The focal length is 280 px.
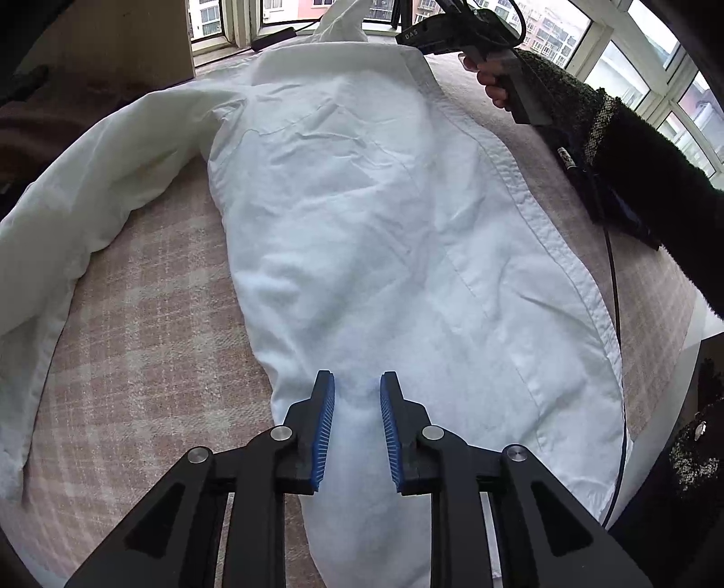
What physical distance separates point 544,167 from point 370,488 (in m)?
0.330

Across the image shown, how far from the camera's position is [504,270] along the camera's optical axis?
0.152m

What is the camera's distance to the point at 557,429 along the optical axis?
0.120m

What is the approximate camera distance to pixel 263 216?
0.449ft

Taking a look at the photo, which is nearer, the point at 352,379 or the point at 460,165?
the point at 352,379

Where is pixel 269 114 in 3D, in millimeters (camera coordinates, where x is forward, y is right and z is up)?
(161, -65, 142)

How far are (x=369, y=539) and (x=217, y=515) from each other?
0.262 ft

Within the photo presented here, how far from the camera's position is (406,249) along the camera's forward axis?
0.143 metres

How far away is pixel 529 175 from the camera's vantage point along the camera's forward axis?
21.1cm

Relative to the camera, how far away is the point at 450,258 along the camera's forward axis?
0.485ft

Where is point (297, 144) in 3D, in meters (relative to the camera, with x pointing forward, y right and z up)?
(0.154, -0.039, 0.105)

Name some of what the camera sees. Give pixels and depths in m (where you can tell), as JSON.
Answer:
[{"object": "pink plaid blanket", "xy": [150, 362], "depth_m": 0.118}, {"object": "dark garment", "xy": [620, 213]}, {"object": "white shirt", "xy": [385, 226], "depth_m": 0.142}, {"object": "thin cord", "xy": [615, 293]}]

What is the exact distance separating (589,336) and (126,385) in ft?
0.954

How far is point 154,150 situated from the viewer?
125 mm

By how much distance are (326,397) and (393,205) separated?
107 millimetres

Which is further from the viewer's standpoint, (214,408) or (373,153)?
(373,153)

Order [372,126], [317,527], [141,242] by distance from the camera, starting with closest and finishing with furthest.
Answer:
[317,527] → [141,242] → [372,126]

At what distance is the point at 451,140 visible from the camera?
186 millimetres
